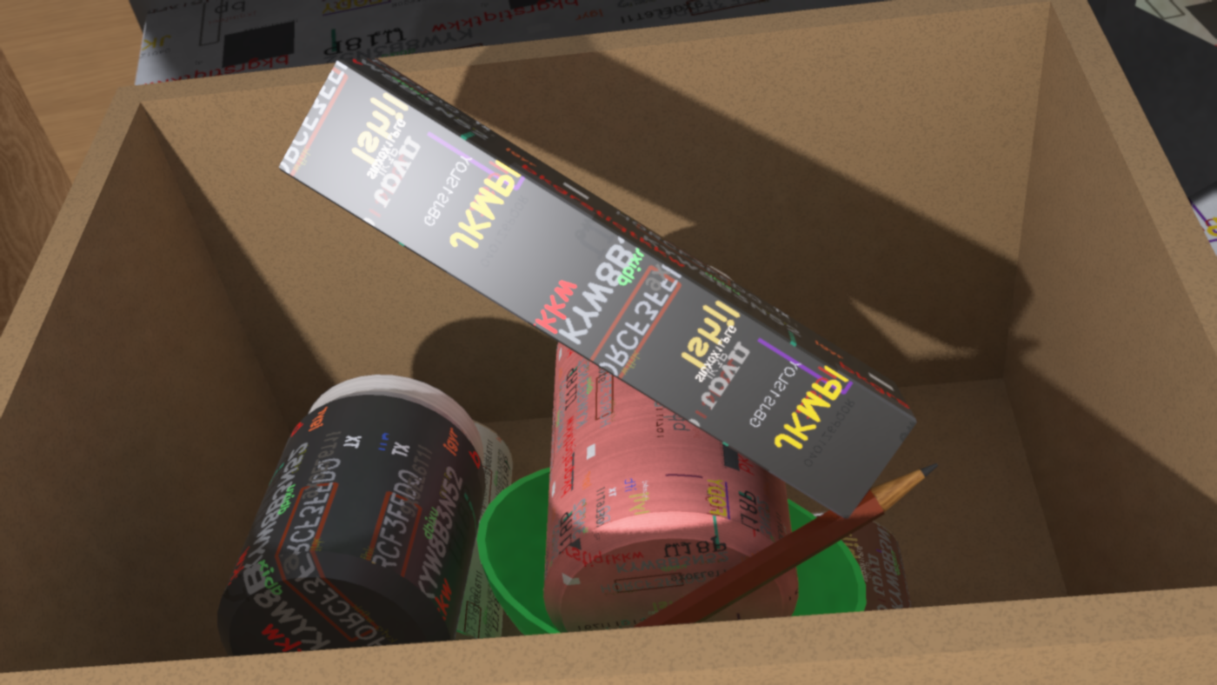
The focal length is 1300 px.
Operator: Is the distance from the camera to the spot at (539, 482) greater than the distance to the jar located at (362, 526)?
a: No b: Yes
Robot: b
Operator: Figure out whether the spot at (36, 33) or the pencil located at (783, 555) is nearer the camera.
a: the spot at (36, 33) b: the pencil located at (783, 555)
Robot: b
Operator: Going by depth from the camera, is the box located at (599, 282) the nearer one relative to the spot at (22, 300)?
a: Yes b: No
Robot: a
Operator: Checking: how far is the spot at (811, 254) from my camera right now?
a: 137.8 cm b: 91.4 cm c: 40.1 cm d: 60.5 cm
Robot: d
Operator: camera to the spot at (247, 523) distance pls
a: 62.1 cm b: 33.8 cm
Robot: a
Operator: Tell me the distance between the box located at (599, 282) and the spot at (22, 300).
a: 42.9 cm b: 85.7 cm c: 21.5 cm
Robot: c
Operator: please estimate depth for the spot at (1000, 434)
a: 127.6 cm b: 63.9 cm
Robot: b
